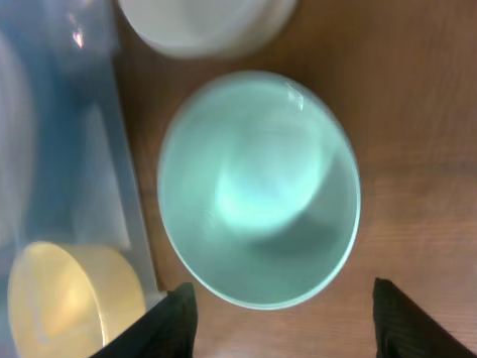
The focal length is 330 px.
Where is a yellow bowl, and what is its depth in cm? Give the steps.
Location: (76, 301)
Edge pixels: (8, 302), (144, 302)
Size in the image = 144 − 8 = 136 px
Real size ≈ 10.6 cm
Depth = focal length × real size ÷ size in the image = 330 × 10.6 ÷ 136 = 25.7 cm
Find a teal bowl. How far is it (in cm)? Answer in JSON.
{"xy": [260, 181], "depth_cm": 21.8}
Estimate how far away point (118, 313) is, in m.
0.23
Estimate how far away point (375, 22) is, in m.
0.18
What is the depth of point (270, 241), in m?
0.22
